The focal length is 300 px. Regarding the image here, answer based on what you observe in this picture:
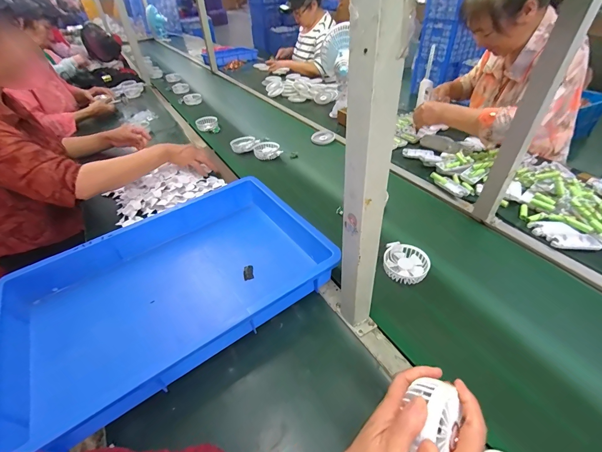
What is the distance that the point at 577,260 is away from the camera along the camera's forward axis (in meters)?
0.60

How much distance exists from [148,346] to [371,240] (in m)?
0.51

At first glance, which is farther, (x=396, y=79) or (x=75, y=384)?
(x=75, y=384)

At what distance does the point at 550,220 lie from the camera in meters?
0.67

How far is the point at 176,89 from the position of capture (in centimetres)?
162.5

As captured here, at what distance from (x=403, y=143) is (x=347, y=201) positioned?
0.72 m

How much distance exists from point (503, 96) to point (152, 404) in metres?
1.17

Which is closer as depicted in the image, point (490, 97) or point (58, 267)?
point (58, 267)

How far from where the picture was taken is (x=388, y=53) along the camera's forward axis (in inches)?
10.30

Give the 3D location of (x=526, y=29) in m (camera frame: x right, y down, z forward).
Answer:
(0.608, -0.529, 0.796)

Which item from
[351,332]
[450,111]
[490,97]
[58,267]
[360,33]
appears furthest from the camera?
[490,97]

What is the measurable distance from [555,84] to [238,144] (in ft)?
2.79

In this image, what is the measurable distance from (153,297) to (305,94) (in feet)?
3.88

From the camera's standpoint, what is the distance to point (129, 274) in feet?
2.14

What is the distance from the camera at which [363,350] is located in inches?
19.62

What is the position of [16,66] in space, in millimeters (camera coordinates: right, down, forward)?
(-710, -399, 738)

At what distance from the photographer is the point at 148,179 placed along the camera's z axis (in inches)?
34.32

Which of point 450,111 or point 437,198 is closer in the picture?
point 437,198

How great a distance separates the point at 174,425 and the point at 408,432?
34.4 centimetres

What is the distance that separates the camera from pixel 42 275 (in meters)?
0.59

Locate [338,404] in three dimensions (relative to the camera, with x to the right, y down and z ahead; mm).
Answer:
(57, 267, 444)

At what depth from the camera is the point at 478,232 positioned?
66.8 cm

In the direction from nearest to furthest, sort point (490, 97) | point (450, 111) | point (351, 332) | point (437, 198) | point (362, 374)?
point (362, 374)
point (351, 332)
point (437, 198)
point (450, 111)
point (490, 97)
